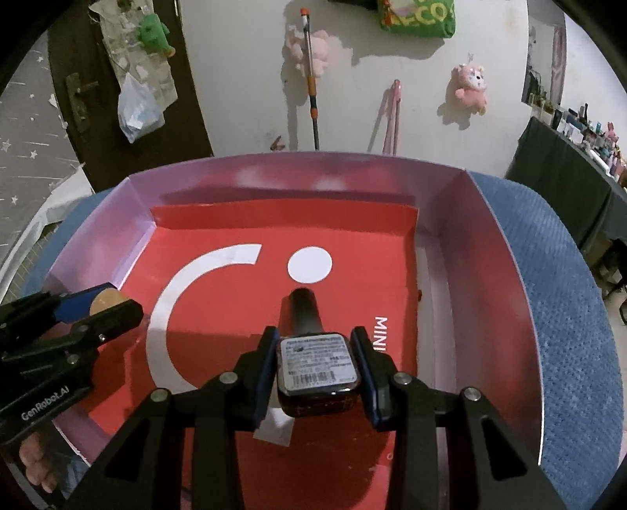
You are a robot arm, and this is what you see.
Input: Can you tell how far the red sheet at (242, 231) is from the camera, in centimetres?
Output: Measured from the camera, the red sheet at (242, 231) is 20.2 centimetres away.
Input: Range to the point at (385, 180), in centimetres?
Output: In camera coordinates, the point at (385, 180) has a depth of 15.7 centimetres.
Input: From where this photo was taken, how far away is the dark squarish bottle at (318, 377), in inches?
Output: From the lens, the dark squarish bottle at (318, 377) is about 3.4 inches away.
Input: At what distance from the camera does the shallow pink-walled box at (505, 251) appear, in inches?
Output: Along the camera's viewing axis, the shallow pink-walled box at (505, 251) is 3.4 inches out.
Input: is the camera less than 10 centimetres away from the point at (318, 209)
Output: No
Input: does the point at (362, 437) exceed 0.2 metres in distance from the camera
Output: No
